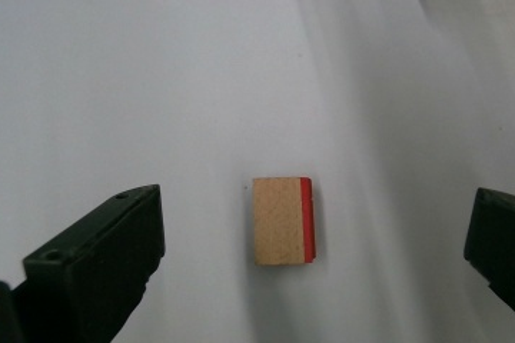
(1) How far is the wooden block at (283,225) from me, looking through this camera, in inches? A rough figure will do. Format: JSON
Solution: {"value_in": 5}
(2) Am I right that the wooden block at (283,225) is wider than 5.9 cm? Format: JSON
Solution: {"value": false}
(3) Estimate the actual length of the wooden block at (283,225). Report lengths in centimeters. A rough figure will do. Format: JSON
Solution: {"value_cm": 3}
